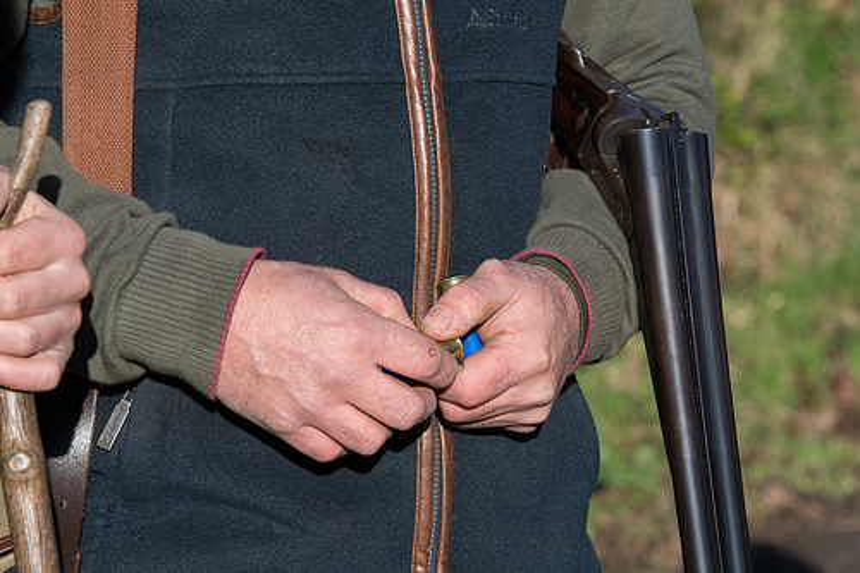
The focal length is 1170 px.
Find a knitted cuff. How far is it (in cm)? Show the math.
Pixel: (181, 305)
Endpoints: (159, 372), (203, 236)
Apparent size = √((203 - 159)² + (372 - 236)²) = 143 px
Actual size ≈ 8.4 cm
Distance = focal length × actual size / apparent size = 1170 × 8.4 / 143 = 68.7 cm
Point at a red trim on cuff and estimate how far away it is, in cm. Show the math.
Pixel: (229, 317)
Endpoints: (210, 398), (253, 250)
Apparent size = √((253 - 210)² + (398 - 250)²) = 154 px
Actual size ≈ 9.3 cm
Distance = focal length × actual size / apparent size = 1170 × 9.3 / 154 = 70.7 cm
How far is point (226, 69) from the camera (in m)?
0.740
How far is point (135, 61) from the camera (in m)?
0.734
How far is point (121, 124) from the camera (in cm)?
73.4
